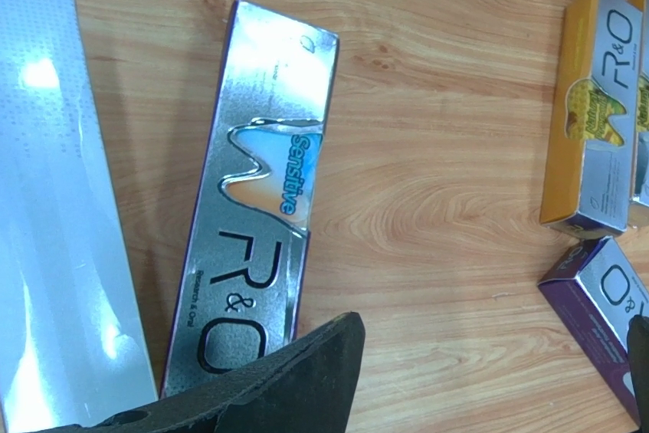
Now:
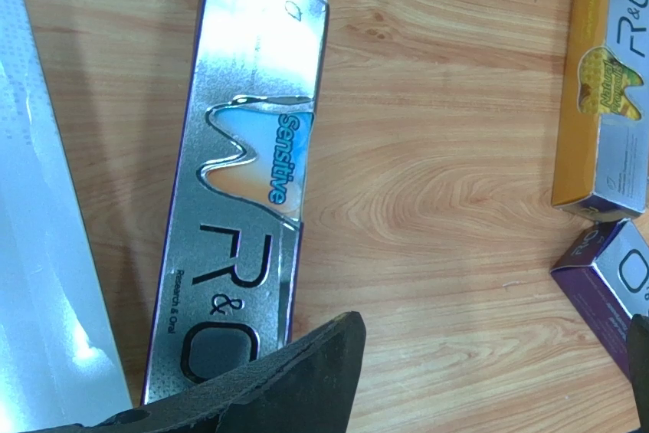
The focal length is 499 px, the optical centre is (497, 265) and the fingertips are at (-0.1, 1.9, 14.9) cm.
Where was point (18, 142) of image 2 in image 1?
[70, 155]
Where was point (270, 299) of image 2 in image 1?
[279, 299]
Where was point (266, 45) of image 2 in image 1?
[283, 74]
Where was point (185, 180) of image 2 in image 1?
[208, 191]
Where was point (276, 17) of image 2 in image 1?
[293, 49]
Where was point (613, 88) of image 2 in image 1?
[598, 116]
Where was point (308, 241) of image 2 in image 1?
[313, 250]
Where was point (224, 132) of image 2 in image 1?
[243, 149]
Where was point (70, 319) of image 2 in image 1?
[106, 309]
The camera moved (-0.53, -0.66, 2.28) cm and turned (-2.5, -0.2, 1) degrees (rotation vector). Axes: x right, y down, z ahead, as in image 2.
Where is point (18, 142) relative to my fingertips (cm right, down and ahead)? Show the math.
In image 1: (70, 155)
Lens distortion: small
With the camera's turn undone = (70, 155) rotated by (2.5, 0.2, -1) degrees = (67, 140)
Parallax in x = 67 - 18 = 49 px
Pixels from centre = 67 - 497 = -430 px
Depth = (focal length · move right - pixels from centre · move ahead) / parallax = (499 · (-0.53) - (-430) · 2.28) / 49 = (-264.47 - (-980.4)) / 49 = 715.93 / 49 = 14.6 cm
Right of the camera ≈ -14.2 cm
Down from the camera ≈ -3.6 cm
From the fingertips = (right, down, depth) - fingertips = (-14.2, -3.6, 14.6) - (-0.1, 1.9, 14.9) = (-14.1, -5.5, -0.3) cm
If I closed now, would that point be between the fingertips? no
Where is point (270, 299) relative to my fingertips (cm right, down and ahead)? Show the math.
In image 1: (279, 299)
Lens distortion: small
With the camera's turn undone = (279, 299) rotated by (2.5, 0.2, -1) degrees = (282, 281)
Parallax in y = 281 - 299 = -18 px
Pixels from centre = 281 - 265 = 16 px
Depth = (focal length · move down - pixels from centre · move ahead) / parallax = (499 · (-0.66) - 16 · 2.28) / (-18) = (-329.34 - 36.48) / (-18) = -365.82 / (-18) = 20.3 cm
Right of the camera = (x - centre x) · depth / focal length = (270 - 497) · 20.3 / 499 = -9.2 cm
Down from the camera = (y - centre y) · depth / focal length = (299 - 265) · 20.3 / 499 = 1.4 cm
From the fingertips = (right, down, depth) - fingertips = (-9.2, 1.4, 20.3) - (-0.1, 1.9, 14.9) = (-9.1, -0.5, 5.4) cm
If I closed now, would that point be between the fingertips? no
